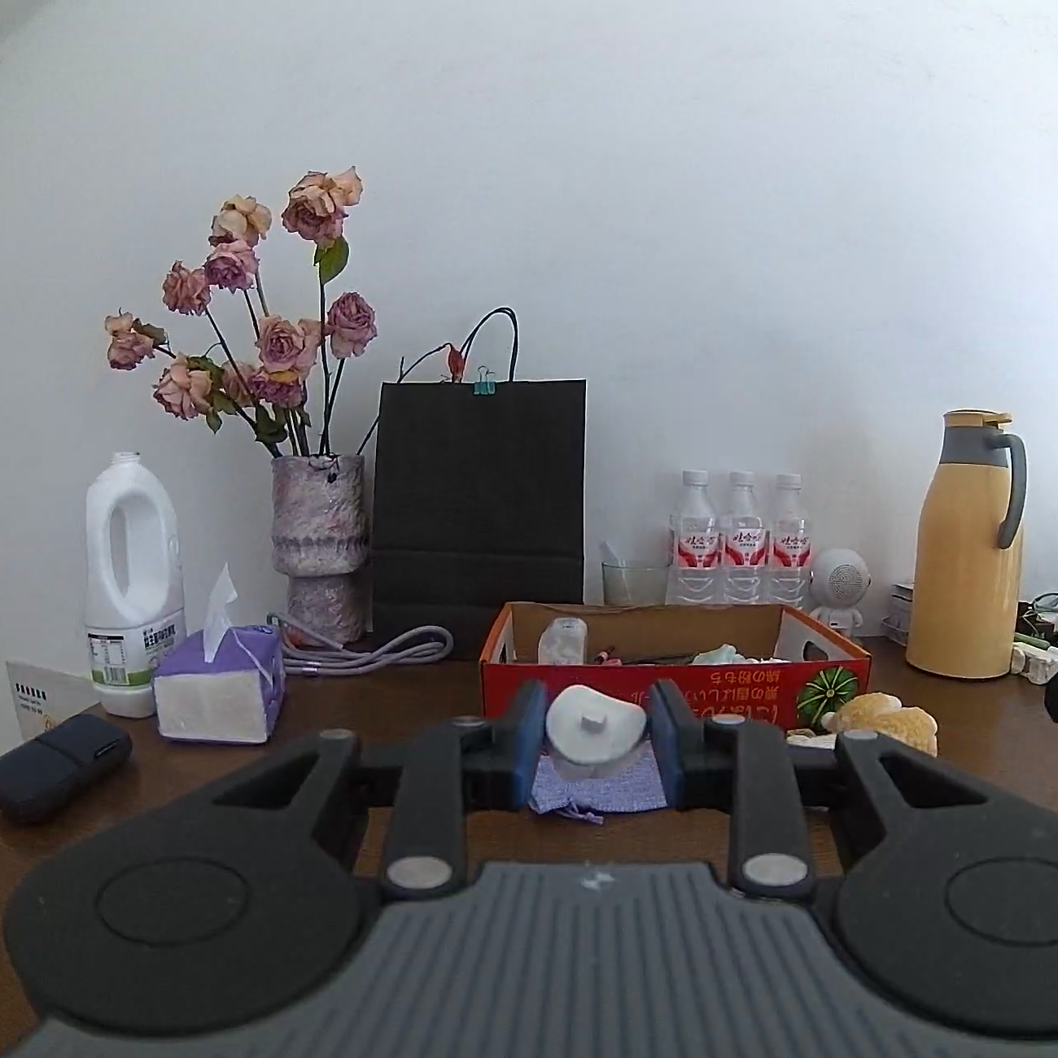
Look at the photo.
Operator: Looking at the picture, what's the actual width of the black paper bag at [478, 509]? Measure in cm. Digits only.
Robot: 25.1
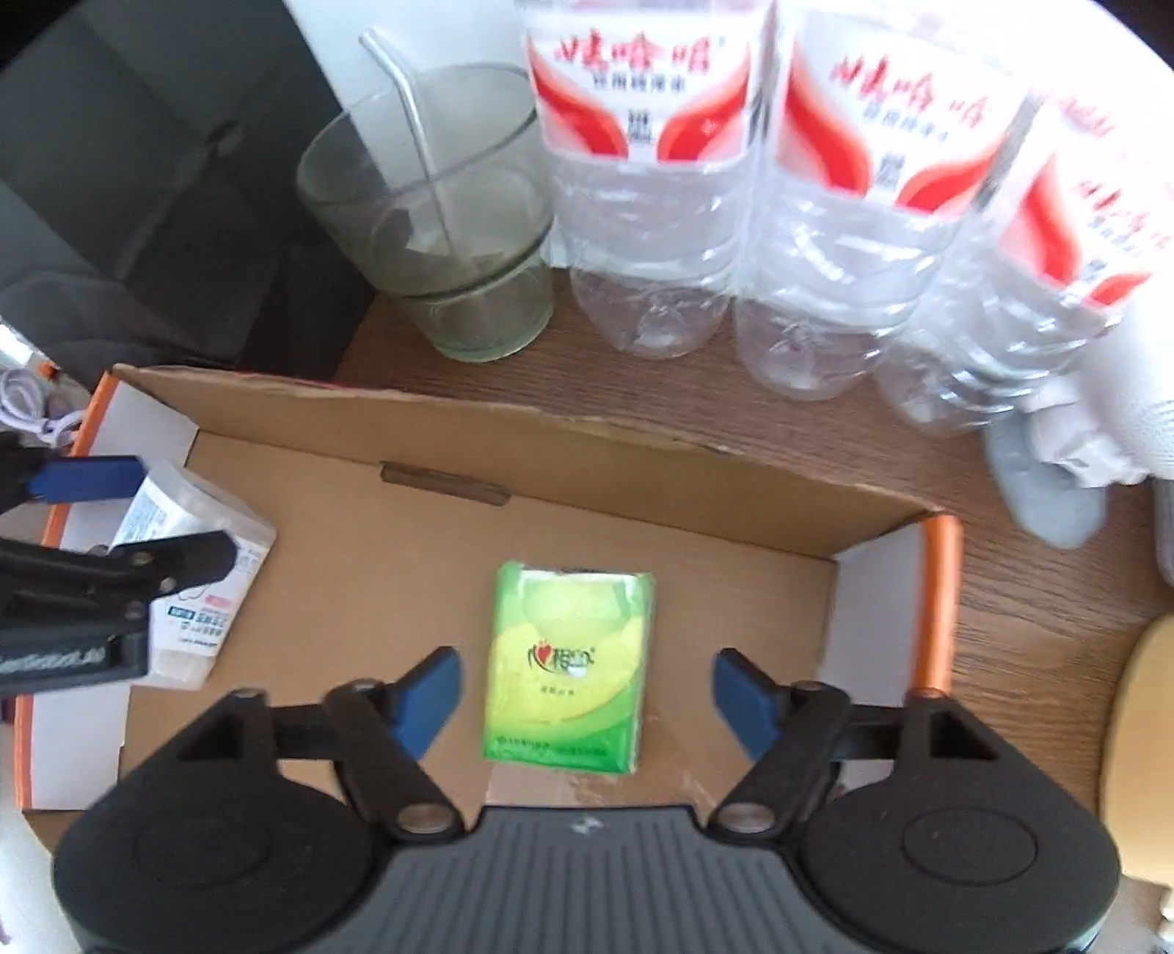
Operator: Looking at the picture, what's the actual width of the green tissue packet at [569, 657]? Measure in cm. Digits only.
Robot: 5.0
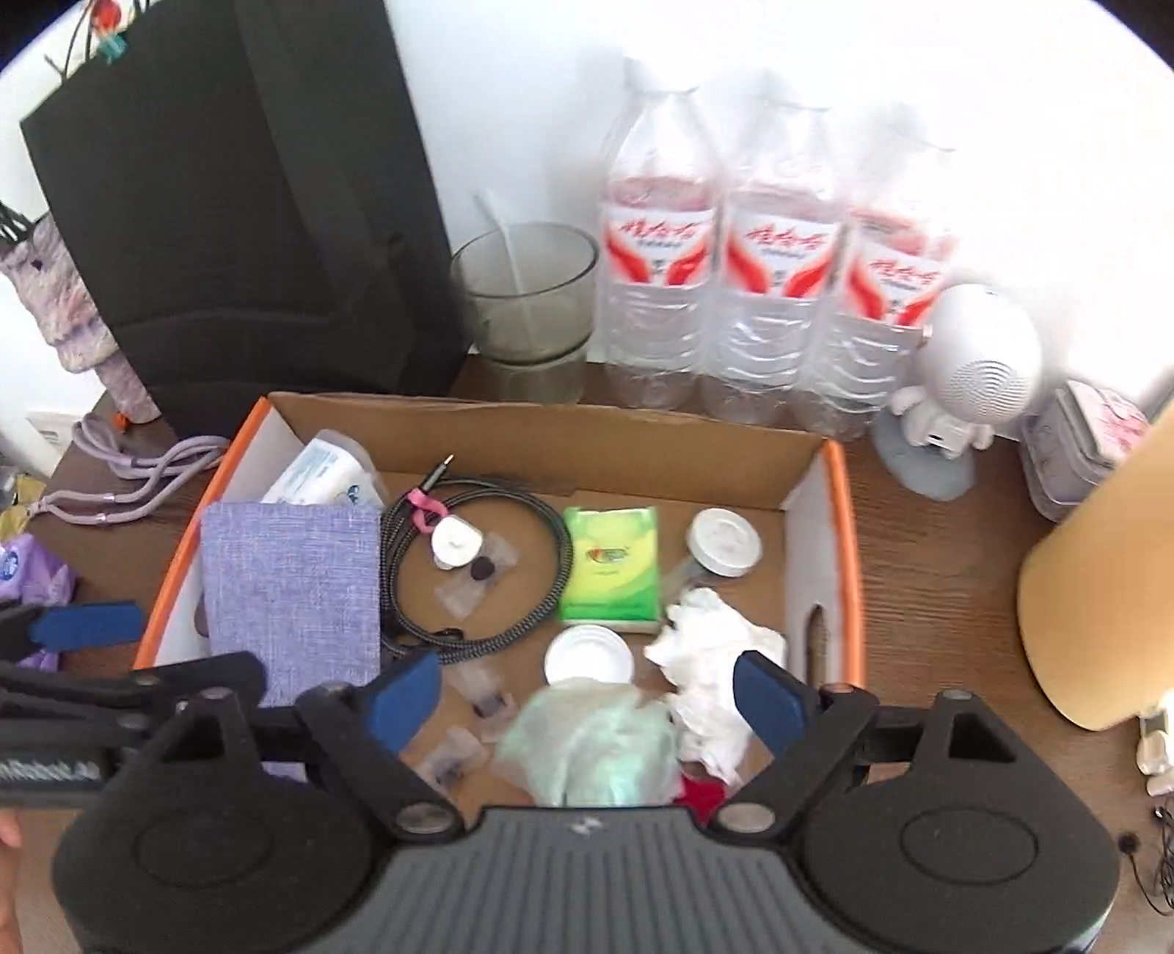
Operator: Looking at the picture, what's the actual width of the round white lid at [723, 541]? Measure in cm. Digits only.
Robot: 4.2
